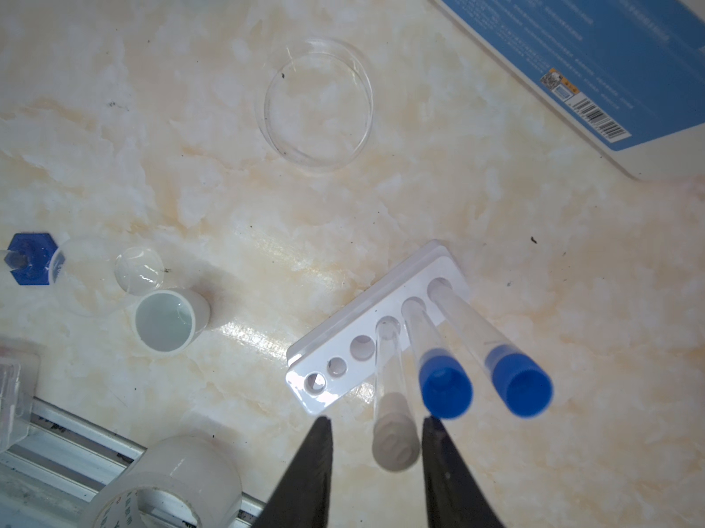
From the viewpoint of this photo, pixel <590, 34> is 16.0 centimetres away.
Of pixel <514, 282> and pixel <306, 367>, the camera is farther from pixel <514, 282>.
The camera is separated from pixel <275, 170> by 25.0 centimetres.
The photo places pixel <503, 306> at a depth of 24.8 centimetres.
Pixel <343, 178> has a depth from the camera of 24.8 centimetres.
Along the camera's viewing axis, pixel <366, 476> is 26.3 centimetres out.
